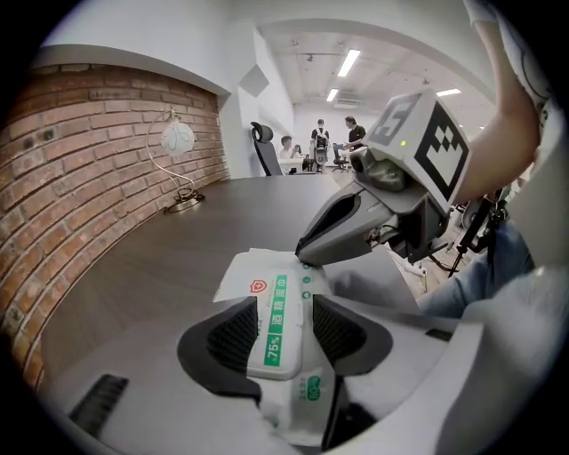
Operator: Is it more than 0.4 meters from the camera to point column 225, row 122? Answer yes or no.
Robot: Yes
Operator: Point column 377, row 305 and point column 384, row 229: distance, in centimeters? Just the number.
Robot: 9.9
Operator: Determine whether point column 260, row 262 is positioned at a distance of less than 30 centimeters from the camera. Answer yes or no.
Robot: Yes
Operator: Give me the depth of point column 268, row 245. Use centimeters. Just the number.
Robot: 24.4
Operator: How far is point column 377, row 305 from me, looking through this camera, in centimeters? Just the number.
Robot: 12.8
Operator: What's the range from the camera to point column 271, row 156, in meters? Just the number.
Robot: 1.107
